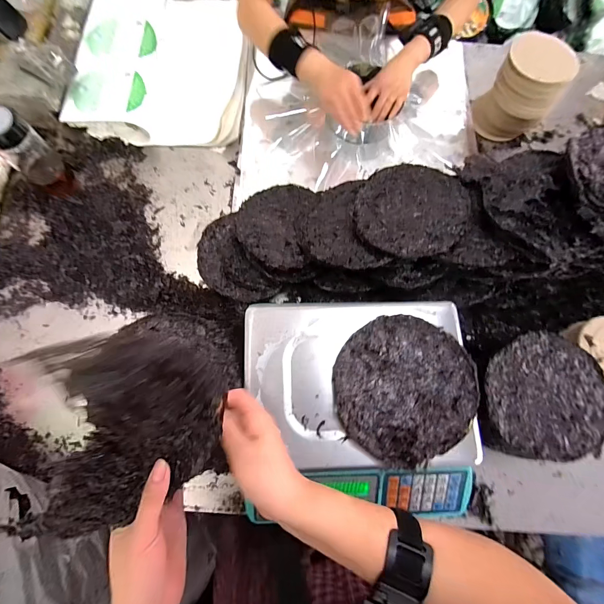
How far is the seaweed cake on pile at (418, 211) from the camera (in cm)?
56.6
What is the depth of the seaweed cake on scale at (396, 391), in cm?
45.1
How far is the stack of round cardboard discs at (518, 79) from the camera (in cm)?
73.2
